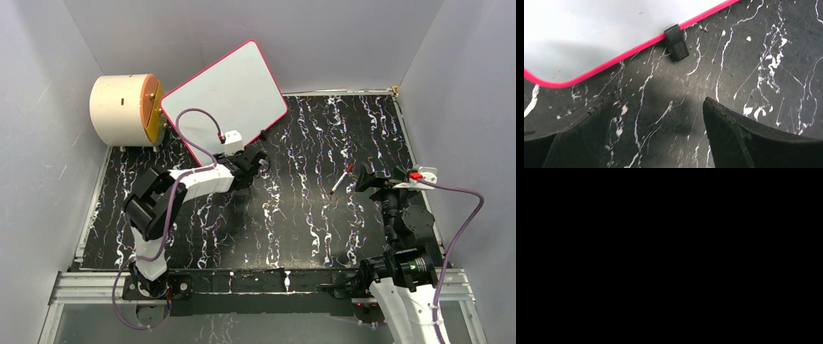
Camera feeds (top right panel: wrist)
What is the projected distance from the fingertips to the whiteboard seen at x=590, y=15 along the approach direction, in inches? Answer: 1.2
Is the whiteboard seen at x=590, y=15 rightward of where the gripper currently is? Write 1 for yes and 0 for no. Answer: 0
